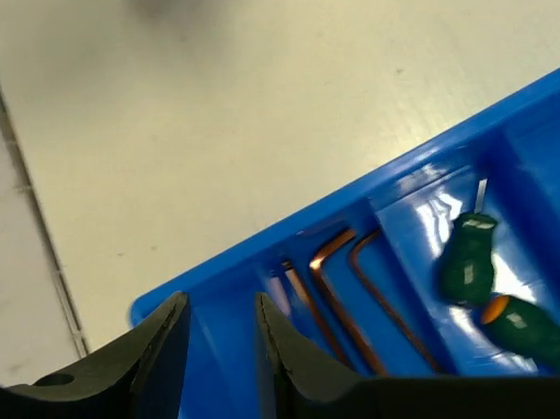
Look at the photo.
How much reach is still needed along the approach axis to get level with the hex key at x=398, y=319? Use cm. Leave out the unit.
7.4
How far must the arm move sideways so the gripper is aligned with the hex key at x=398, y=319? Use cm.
right 11.8
